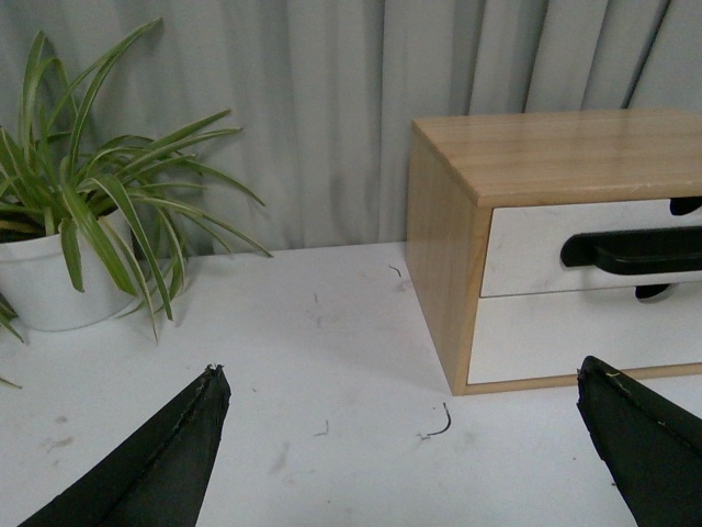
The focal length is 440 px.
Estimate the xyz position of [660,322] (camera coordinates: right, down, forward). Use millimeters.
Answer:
(283, 48, 396)

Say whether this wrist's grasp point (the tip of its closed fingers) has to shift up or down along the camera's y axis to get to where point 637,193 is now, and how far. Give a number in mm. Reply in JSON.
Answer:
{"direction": "up", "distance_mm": 79}

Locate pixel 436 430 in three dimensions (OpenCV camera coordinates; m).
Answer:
(0.077, 0.146, 0.395)

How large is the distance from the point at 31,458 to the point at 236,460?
181 millimetres

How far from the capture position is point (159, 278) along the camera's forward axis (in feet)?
1.60

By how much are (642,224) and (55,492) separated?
0.52m

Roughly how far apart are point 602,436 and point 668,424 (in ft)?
0.06

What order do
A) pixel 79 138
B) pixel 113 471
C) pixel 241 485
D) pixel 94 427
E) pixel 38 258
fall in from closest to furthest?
pixel 113 471 < pixel 241 485 < pixel 94 427 < pixel 38 258 < pixel 79 138

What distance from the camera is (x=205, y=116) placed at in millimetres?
571

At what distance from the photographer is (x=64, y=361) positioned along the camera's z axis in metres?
0.49

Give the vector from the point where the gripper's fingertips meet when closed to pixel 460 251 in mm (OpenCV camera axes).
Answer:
(84, -36, 269)

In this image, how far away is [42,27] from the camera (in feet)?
1.66

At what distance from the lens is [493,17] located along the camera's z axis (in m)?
0.53

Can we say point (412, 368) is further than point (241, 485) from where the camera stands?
Yes

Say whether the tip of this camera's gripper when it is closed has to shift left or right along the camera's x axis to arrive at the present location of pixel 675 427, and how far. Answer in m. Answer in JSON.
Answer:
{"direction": "right", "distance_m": 0.047}

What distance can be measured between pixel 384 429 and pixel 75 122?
508mm

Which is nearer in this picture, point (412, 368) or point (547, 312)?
point (547, 312)

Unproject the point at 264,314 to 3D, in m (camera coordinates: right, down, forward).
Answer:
(-0.109, 0.057, 0.555)

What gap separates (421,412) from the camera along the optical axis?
0.41m

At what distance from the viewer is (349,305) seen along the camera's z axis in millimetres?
568

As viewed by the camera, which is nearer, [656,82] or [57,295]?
[57,295]

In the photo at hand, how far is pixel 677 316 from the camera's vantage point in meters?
0.40

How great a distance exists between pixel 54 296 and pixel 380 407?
0.39 metres

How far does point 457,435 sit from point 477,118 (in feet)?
1.21

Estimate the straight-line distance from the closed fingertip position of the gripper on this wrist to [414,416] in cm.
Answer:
33.3

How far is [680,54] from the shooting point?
1.849 ft

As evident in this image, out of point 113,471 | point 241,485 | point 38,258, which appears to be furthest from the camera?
point 38,258
